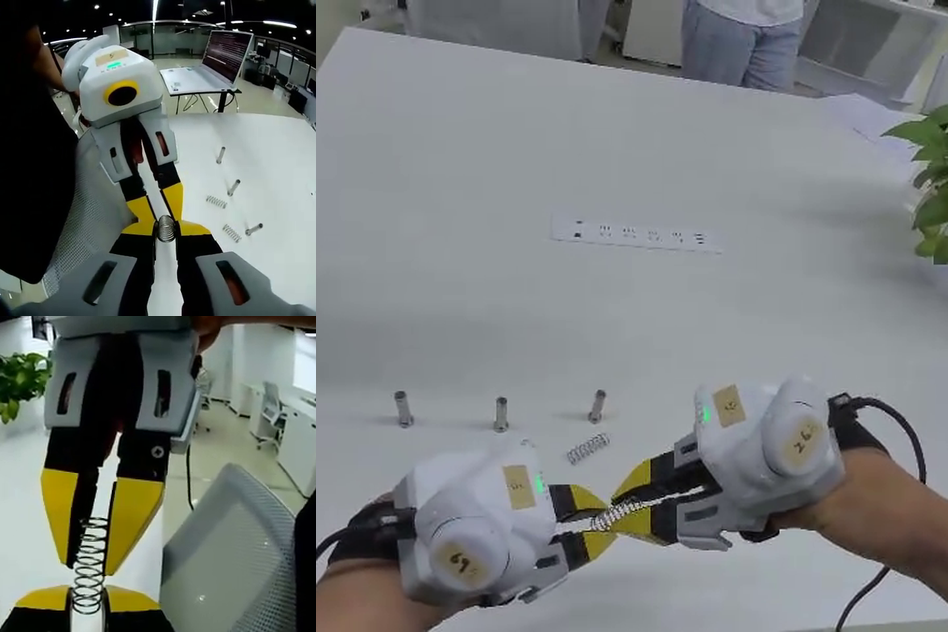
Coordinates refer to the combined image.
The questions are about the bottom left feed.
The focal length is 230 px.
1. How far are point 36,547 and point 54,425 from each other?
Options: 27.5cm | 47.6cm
27.5cm
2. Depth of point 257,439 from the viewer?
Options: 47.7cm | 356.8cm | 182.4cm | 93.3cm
356.8cm
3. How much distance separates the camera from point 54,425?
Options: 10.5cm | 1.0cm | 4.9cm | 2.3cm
10.5cm
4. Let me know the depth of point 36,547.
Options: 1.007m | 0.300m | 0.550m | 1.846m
0.300m
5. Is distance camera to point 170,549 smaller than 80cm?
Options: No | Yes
Yes
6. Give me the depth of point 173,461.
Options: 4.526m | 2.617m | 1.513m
2.617m
